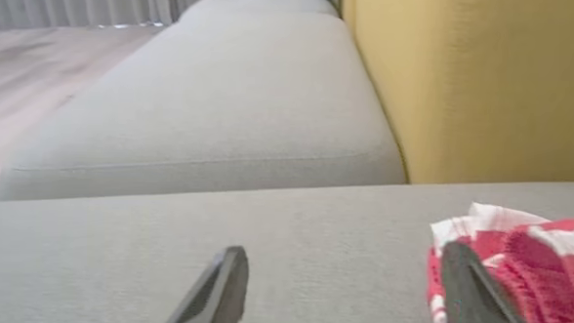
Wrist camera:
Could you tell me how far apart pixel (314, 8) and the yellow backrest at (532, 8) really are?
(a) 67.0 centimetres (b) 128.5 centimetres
b

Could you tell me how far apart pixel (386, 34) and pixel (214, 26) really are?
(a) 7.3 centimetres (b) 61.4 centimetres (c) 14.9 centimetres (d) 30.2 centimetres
b

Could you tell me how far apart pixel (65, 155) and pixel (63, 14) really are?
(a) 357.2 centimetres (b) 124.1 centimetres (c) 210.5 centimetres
a

